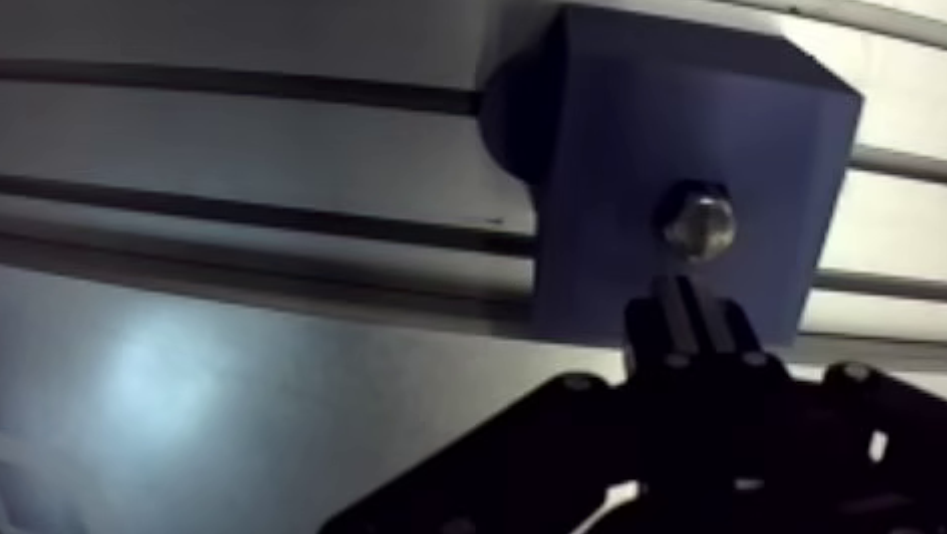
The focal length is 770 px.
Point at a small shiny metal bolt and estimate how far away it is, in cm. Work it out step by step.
Position in the image: (701, 223)
Endpoints: (675, 252), (728, 199)
Span in the image = √((728 − 675)² + (252 − 199)²) = 75 px
True span ≈ 1.9 cm
Distance = focal length × true span ÷ span in the image = 770 × 1.9 ÷ 75 = 19.5 cm
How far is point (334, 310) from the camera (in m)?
0.275
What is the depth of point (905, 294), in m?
0.285
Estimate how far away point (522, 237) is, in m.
0.279
